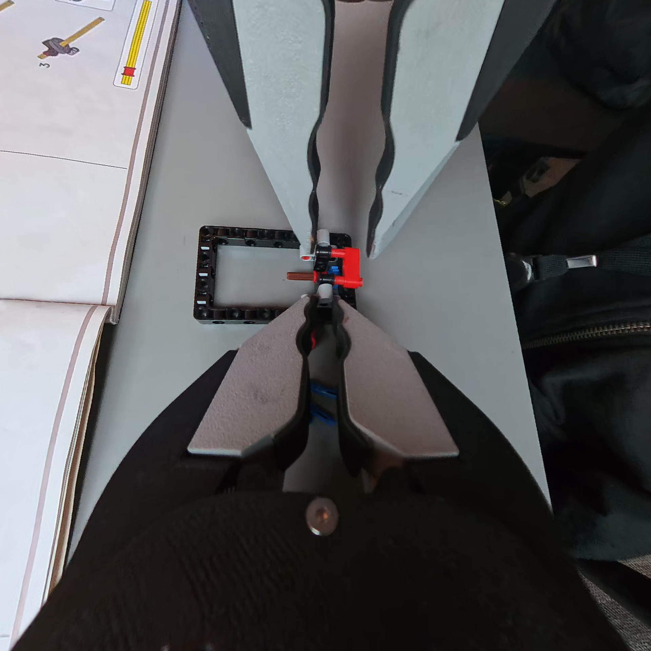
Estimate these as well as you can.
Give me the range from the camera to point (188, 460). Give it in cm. 6.3 centimeters
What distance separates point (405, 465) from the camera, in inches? 2.5 inches
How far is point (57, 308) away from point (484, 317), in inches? 9.5 inches
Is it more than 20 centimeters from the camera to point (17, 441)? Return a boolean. False
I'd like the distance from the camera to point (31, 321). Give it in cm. 12.4 centimeters
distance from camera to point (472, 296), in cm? 18.8 centimeters
